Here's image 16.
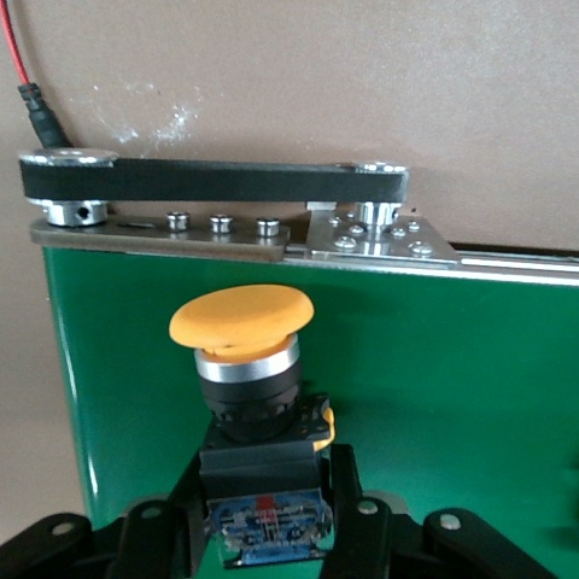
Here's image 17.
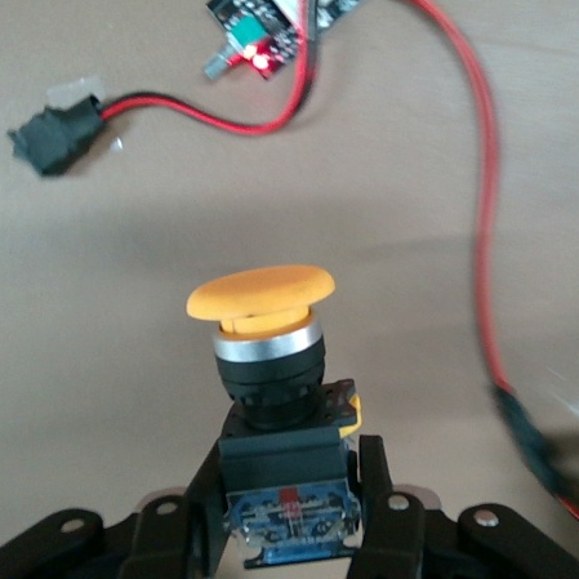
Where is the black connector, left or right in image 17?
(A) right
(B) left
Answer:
B
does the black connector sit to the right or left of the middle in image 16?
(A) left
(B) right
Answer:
A
